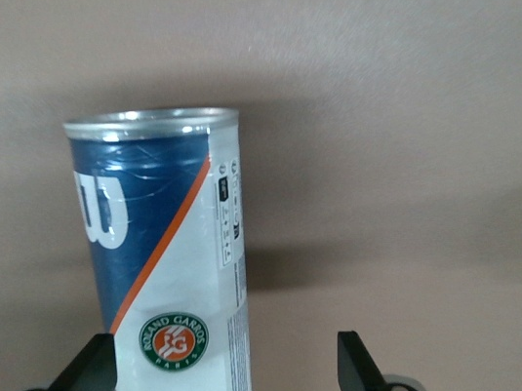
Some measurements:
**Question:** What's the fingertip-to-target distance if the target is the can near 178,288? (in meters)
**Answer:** 0.031

